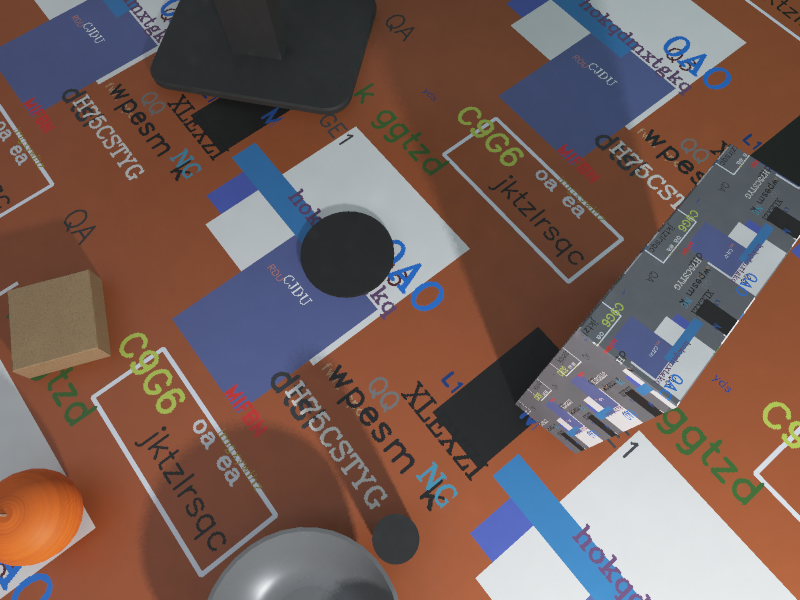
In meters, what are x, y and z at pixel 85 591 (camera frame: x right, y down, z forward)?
(-0.244, 0.226, 0.466)

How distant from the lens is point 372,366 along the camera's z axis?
52.8 cm

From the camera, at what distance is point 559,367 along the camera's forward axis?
1.255 ft

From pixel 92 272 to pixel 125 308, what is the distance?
0.141ft

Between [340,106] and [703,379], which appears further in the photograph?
[340,106]

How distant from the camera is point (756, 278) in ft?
1.100

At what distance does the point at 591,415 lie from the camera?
1.332 feet

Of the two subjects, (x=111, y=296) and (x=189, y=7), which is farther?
(x=189, y=7)

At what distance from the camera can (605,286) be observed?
0.552 meters

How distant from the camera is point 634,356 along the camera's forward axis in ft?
1.049

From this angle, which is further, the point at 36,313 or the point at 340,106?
the point at 340,106

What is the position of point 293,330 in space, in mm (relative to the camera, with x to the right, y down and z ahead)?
(-96, 27, 541)

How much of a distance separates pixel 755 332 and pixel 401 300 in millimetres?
317

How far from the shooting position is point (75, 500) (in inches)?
17.99

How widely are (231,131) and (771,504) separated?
59.8cm

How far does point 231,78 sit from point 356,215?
0.691ft

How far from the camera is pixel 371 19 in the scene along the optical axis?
0.660m
